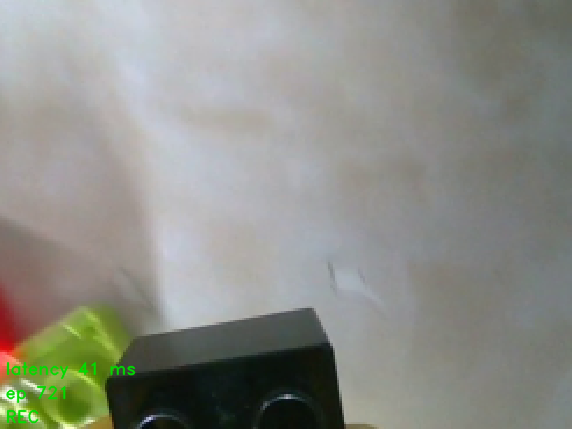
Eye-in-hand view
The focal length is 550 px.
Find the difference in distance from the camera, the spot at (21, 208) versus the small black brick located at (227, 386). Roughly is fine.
55 mm.
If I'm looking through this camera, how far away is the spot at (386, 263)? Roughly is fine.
126 mm.
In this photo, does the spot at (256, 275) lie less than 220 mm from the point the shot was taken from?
Yes.
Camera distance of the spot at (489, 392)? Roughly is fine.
125 mm.
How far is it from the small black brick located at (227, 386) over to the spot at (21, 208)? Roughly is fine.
83 mm.
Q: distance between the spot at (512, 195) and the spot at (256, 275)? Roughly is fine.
59 mm.
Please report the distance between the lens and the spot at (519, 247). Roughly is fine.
125 mm.
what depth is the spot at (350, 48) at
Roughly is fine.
127 mm.
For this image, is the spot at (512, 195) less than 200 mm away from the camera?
Yes.
